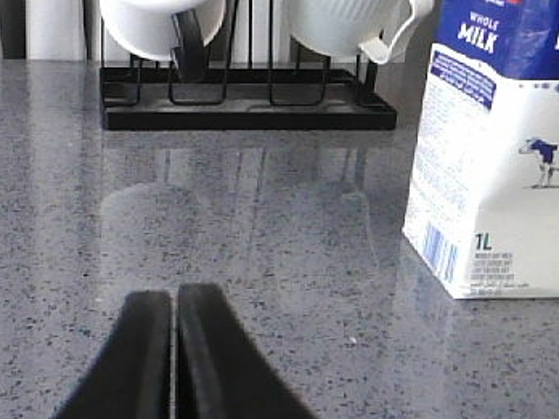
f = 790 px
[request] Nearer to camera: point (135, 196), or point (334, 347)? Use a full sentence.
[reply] In the comparison between point (135, 196) and point (334, 347), the closer to the camera is point (334, 347).
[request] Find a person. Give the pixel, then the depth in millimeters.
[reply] I don't see the person anywhere in the frame.
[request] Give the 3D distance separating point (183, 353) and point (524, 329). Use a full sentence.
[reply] Point (183, 353) and point (524, 329) sit about 295 mm from each other.
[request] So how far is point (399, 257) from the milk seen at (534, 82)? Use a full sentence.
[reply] Measured in 3D, the distance from point (399, 257) to the milk seen at (534, 82) is 120 mm.
